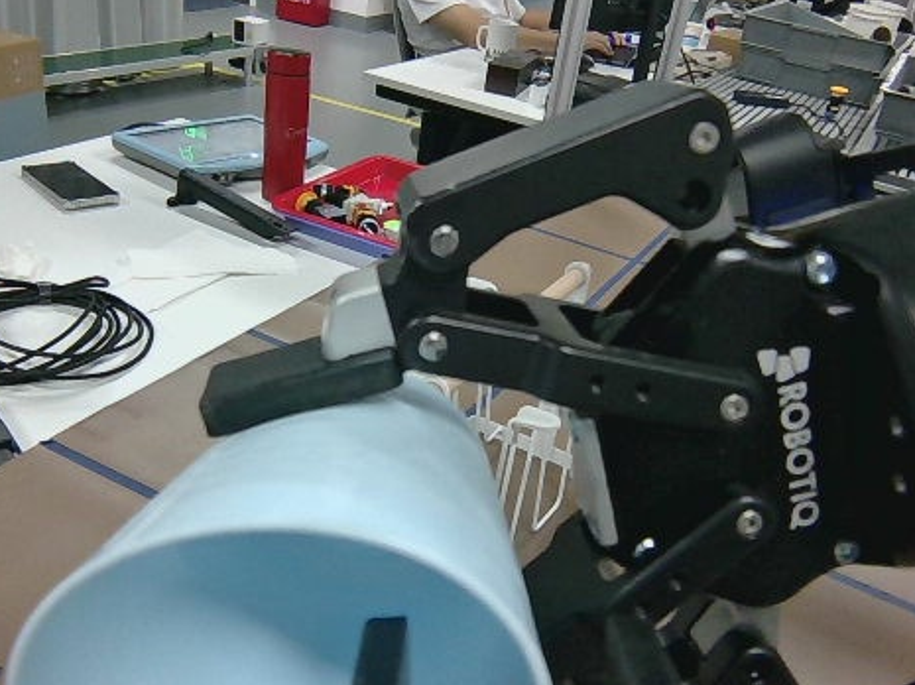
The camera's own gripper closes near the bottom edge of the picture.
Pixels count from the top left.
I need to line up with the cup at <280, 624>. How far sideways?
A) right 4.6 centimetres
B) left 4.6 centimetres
B
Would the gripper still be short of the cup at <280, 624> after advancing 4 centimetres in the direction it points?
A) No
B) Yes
A
